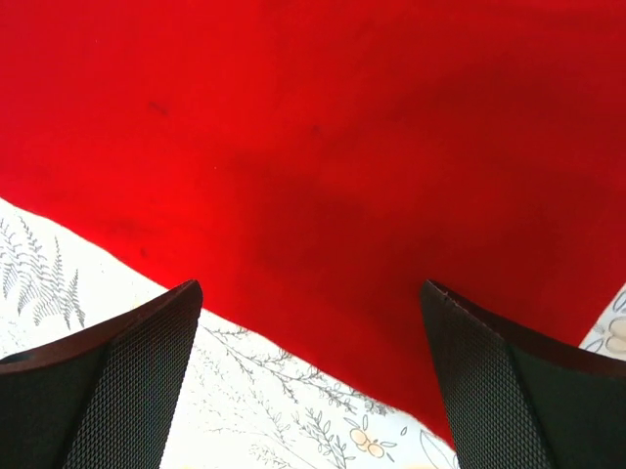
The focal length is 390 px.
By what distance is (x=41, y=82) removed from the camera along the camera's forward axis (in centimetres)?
21.2

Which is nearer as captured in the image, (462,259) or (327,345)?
(462,259)

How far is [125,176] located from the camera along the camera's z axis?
0.20 meters

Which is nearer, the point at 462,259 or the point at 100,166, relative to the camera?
the point at 462,259

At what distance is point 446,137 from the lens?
13.3 cm

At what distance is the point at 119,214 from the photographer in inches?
8.53

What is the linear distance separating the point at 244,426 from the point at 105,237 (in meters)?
0.14

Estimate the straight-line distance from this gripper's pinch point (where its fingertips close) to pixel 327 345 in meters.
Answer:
0.04

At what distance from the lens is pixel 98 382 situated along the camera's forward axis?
0.08 m

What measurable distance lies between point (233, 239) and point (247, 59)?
81mm

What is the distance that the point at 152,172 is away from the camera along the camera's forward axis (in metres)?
0.20

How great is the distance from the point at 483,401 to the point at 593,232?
0.230 ft

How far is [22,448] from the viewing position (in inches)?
2.45

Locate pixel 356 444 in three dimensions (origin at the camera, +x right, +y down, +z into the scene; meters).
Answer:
(0.022, 0.103, 0.191)

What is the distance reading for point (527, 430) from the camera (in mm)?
74

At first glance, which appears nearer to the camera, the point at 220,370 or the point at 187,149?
the point at 187,149

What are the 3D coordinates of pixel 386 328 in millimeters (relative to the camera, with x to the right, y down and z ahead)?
(32, 39, 165)

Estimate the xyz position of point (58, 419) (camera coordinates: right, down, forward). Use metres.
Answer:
(-0.045, 0.032, 0.067)

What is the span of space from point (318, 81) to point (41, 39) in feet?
0.54

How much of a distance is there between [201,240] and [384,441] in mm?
134

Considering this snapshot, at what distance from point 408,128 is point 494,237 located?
0.163 ft

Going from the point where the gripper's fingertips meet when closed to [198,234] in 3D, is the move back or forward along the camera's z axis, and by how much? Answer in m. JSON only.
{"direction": "forward", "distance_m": 0.047}

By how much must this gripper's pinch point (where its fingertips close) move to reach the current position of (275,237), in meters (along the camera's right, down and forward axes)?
(-0.016, -0.020, 0.027)

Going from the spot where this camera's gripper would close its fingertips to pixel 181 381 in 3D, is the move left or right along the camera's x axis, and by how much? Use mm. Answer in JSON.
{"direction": "left", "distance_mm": 43}

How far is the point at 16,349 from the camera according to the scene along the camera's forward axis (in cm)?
33.2

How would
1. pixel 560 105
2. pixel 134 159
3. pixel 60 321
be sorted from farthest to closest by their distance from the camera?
pixel 60 321 → pixel 134 159 → pixel 560 105

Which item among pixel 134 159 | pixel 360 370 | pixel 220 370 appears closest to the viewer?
pixel 360 370
